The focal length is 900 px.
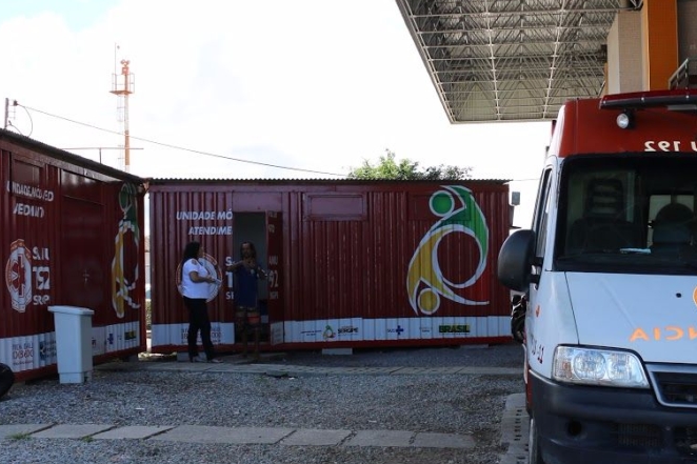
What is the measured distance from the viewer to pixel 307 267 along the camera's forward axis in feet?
52.7

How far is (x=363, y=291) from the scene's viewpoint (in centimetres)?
1619

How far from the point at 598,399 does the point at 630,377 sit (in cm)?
19

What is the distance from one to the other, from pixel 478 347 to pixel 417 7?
37.1 feet

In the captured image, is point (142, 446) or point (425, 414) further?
point (425, 414)

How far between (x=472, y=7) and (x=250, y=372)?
15.3 m

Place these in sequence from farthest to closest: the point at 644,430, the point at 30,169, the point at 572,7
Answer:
the point at 572,7, the point at 30,169, the point at 644,430

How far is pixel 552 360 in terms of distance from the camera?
4.53 metres

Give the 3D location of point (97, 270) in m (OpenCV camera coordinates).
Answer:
(-3.75, 0.59, 13.66)

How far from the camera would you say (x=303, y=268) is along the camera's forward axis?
52.7ft

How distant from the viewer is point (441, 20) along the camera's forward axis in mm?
26183

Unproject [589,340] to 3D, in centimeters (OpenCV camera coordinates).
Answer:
(120, 54, 440)

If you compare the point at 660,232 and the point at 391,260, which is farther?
the point at 391,260

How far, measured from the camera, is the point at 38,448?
7952mm

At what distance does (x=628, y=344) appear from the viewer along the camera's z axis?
4336mm

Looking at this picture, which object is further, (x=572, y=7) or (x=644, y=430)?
(x=572, y=7)

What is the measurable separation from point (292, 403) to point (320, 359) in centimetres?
503

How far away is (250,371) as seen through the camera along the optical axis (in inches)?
519

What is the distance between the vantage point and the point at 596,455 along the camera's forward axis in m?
4.34

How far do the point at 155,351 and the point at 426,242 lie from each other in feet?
17.0

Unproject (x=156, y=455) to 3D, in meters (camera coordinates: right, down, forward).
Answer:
(-1.63, 1.90, 7.65)

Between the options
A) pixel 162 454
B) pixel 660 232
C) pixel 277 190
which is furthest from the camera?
pixel 277 190

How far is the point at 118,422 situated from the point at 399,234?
793 cm
